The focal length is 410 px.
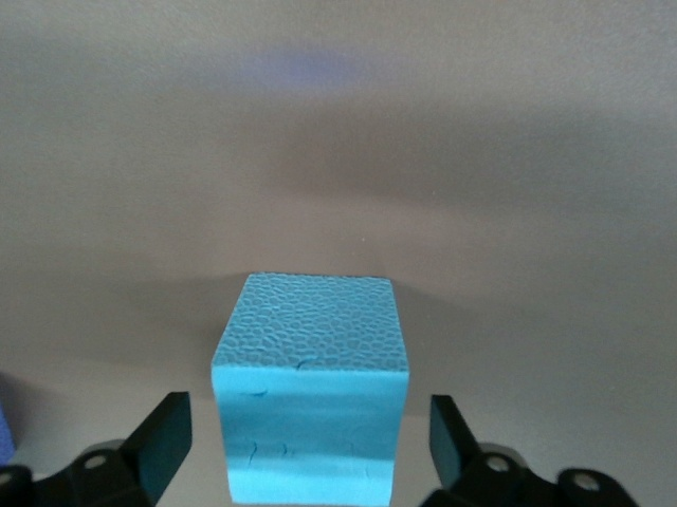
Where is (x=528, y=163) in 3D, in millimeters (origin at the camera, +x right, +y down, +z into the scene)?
(69, -34, 151)

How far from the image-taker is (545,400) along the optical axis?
0.200 meters

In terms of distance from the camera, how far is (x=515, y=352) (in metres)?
0.187

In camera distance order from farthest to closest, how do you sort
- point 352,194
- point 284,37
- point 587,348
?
1. point 587,348
2. point 352,194
3. point 284,37

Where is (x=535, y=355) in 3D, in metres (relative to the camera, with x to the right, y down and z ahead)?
(0.090, 0.046, 0.188)

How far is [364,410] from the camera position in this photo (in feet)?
0.409

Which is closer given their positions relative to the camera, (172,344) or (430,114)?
(430,114)

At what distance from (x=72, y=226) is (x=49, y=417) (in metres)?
0.113

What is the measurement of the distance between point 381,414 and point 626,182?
0.413 feet

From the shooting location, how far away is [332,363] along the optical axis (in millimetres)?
122

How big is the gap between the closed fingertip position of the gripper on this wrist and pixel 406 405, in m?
0.059

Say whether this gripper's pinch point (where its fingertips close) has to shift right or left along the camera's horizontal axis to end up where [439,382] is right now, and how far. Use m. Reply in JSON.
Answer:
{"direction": "right", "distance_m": 0.058}

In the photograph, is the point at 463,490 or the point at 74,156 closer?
the point at 463,490

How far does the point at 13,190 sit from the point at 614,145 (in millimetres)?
227

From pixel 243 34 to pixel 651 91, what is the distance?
0.459 ft

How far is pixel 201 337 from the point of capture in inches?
7.31

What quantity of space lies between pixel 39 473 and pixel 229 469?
165mm

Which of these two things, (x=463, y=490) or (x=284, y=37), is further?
(x=284, y=37)

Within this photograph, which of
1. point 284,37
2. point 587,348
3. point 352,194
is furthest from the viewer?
point 587,348

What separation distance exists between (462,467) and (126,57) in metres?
0.166

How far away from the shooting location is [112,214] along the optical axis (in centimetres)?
16.0

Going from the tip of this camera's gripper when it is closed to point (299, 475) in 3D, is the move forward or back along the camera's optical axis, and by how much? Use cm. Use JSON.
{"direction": "back", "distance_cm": 2.7}

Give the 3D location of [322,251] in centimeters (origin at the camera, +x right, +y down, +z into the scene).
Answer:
(-0.8, -0.1, 16.7)

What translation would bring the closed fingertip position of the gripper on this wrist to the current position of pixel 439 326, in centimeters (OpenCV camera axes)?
(5.5, -2.8, 1.8)

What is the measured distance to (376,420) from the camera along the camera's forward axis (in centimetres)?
12.7

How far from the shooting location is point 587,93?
0.140 meters

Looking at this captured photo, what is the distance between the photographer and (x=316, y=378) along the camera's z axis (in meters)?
0.120
